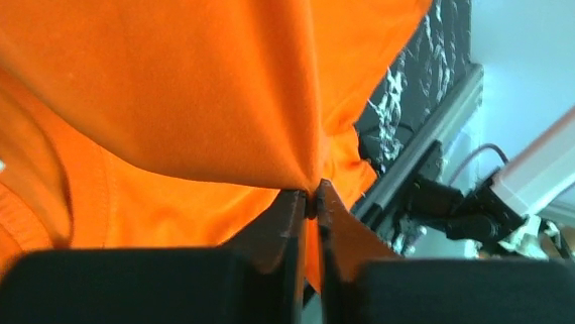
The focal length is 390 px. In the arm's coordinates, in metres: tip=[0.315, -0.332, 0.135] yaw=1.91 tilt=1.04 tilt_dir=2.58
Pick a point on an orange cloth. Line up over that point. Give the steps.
Orange cloth: pixel (197, 33)
Where the gripper would land: (141, 127)
Offset right in the image ≈ -0.003 m
Offset up in the image ≈ 0.053 m
Image right, in the arm's axes = (cos(yaw), sin(yaw)) = (cos(1.91), sin(1.91)) = (-0.333, 0.943)
Image up, in the arm's axes = (-sin(yaw), cos(yaw)) = (-0.943, -0.333)
Move = offset right × image right + offset up × image up = -0.003 × (-0.333, 0.943) + 0.053 × (-0.943, -0.333) = (-0.049, -0.020) m
Goal = tip + move = (0.315, -0.332) + (-0.049, -0.020) = (0.266, -0.352) m
Length of the move = √((-0.049)² + (-0.020)²) = 0.053 m
Already lined up (within 0.02 m)? 0.053 ≥ 0.02, so no
